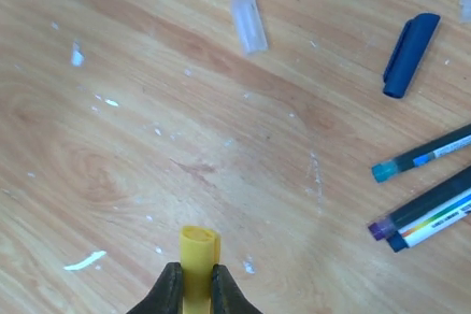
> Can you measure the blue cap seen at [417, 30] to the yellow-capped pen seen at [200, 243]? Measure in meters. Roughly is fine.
0.17
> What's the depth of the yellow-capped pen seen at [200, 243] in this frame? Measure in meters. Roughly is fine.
0.14
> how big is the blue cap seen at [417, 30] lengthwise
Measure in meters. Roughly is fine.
0.04
